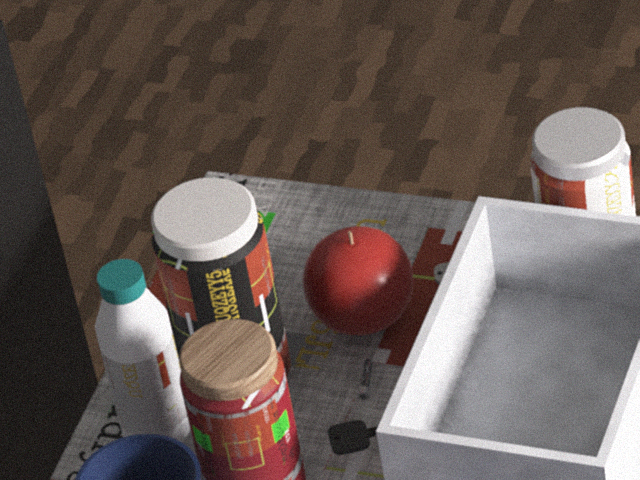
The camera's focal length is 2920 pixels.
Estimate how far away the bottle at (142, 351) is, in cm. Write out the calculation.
Physical size ≈ 4.8 cm
Endpoints: (103, 361), (174, 343)
Size in pixels = √((174 - 103)² + (361 - 343)²) = 73 px
Depth = focal length · physical size / size in pixels = 2920 · 4.8 / 73 = 192.0 cm
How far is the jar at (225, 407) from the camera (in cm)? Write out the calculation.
Physical size ≈ 6.6 cm
Endpoints: (187, 415), (289, 394)
Size in pixels = √((289 - 187)² + (415 - 394)²) = 104 px
Depth = focal length · physical size / size in pixels = 2920 · 6.6 / 104 = 185.3 cm
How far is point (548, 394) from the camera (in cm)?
195.6
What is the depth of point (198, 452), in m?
1.882
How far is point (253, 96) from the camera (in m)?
3.594
